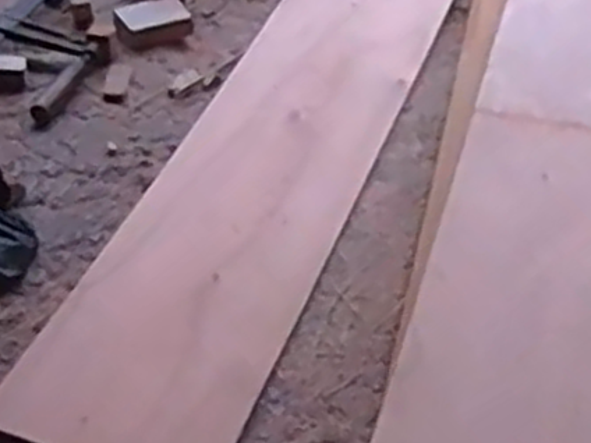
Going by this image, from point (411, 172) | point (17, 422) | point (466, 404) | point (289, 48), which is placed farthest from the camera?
point (289, 48)

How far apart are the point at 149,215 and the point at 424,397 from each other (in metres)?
0.429

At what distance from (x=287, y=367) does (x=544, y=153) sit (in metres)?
0.343

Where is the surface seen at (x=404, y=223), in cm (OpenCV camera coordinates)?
(11.5, 0.3, 108.3)

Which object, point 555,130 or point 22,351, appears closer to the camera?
point 22,351

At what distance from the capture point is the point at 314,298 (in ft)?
3.265

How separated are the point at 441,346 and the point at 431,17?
0.730 meters

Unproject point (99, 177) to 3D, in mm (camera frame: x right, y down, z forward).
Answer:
(-228, -52, 1140)

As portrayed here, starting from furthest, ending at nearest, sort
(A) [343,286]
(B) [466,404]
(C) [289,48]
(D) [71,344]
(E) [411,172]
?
(C) [289,48] → (E) [411,172] → (A) [343,286] → (D) [71,344] → (B) [466,404]

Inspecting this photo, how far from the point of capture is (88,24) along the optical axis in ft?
4.615

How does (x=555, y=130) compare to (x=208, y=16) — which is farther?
(x=208, y=16)

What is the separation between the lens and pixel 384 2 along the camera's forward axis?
4.728 ft

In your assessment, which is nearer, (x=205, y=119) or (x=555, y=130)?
(x=555, y=130)

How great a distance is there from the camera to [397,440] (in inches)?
28.73

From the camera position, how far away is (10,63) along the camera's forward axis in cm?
129.2

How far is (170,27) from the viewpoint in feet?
4.561

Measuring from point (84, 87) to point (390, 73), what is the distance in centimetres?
39.5

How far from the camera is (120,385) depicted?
0.881 metres

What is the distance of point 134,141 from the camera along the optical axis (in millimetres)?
1201

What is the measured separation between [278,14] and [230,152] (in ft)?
0.994

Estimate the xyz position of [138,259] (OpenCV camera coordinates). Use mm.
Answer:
(-164, 40, 1020)

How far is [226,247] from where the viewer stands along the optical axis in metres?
1.050

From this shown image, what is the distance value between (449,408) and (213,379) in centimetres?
23.9
